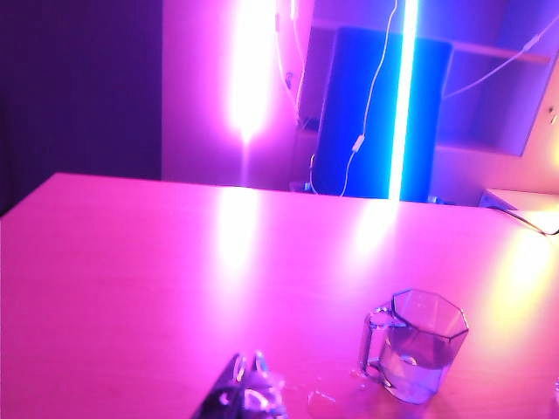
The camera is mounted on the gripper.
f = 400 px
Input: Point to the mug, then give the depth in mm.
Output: (418, 349), 402 mm
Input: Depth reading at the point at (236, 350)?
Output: About 475 mm
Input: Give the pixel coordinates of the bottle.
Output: Bottle not found
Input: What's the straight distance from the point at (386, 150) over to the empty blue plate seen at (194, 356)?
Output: Not found
